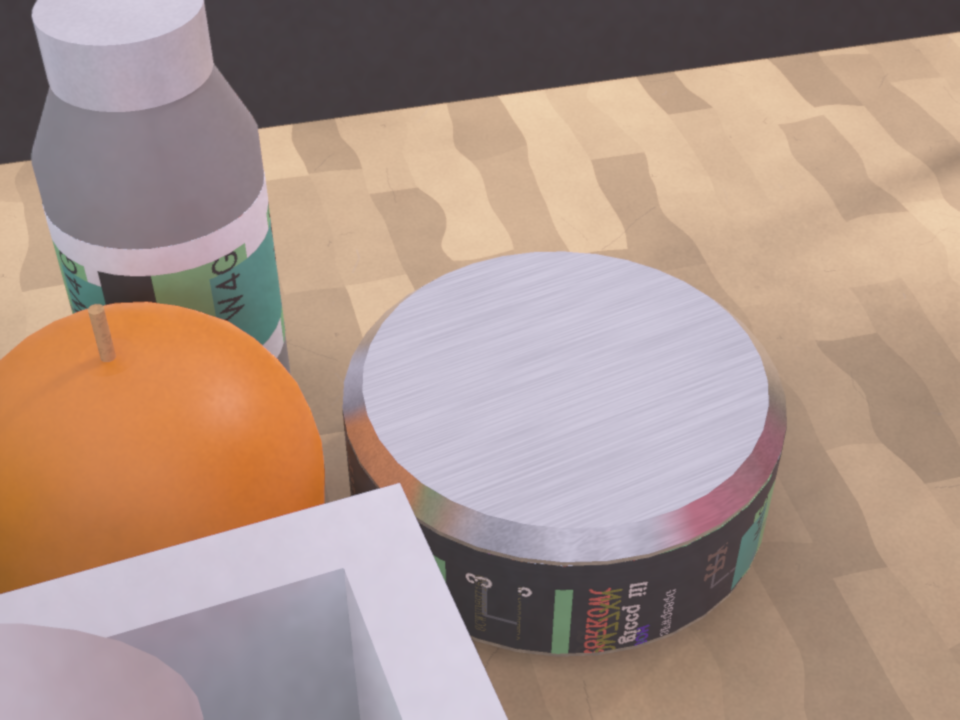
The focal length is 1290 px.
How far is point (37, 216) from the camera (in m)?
0.343
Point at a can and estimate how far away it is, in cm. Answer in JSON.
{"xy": [571, 446], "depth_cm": 23.1}
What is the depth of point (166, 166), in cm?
23.3
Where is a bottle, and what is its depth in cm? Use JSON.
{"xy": [153, 166], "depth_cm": 23.2}
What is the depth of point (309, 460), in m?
0.223
